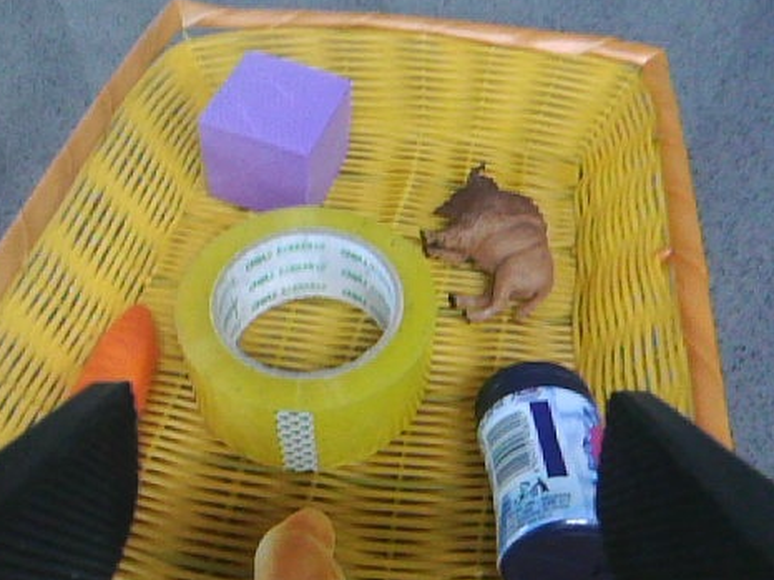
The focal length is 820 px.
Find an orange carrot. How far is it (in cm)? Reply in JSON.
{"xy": [123, 356], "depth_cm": 35.6}
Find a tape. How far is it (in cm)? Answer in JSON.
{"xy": [331, 416], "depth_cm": 31.6}
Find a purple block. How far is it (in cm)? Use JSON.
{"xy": [274, 123], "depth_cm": 40.7}
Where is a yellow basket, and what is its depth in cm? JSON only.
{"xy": [570, 120], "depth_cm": 47.1}
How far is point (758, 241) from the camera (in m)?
0.443
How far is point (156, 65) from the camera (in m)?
0.451
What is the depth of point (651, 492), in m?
0.099
